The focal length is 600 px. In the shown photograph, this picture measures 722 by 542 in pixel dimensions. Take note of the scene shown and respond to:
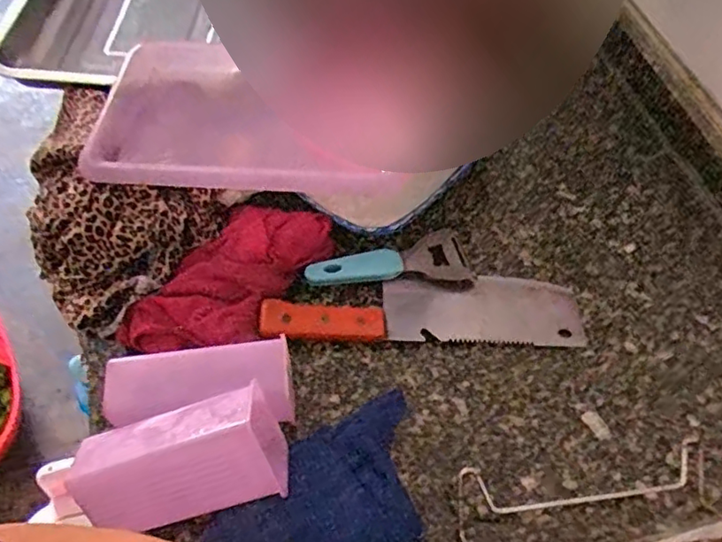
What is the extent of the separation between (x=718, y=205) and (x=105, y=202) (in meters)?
0.56

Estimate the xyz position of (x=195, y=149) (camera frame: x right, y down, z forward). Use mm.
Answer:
(-177, -130, 638)

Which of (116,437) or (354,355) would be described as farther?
(354,355)

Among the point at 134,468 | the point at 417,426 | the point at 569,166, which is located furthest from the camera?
the point at 569,166

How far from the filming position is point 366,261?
0.51 metres

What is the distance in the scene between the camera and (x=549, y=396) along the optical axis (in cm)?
47.5

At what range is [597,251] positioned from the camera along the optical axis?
0.55m

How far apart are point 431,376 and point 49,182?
0.37 meters

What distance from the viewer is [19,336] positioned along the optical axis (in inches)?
47.90

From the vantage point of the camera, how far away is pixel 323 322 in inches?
18.88

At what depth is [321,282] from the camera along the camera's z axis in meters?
0.50

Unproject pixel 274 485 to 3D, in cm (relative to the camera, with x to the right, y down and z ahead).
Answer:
(-5.5, 13.7, 38.0)

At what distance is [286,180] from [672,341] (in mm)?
351

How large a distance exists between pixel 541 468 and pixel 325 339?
19.0cm

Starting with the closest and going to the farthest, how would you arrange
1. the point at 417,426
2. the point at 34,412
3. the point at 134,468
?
the point at 134,468 → the point at 417,426 → the point at 34,412

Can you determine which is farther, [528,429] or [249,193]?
[249,193]

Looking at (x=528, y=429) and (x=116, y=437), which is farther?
(x=528, y=429)

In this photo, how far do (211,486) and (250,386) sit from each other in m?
0.07

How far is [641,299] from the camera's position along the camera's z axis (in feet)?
1.72

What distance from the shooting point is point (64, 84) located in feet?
1.95

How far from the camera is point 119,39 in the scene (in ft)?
2.17

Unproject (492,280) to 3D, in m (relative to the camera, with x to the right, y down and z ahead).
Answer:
(0.115, 0.008, 0.524)

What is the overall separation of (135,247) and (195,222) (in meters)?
0.05
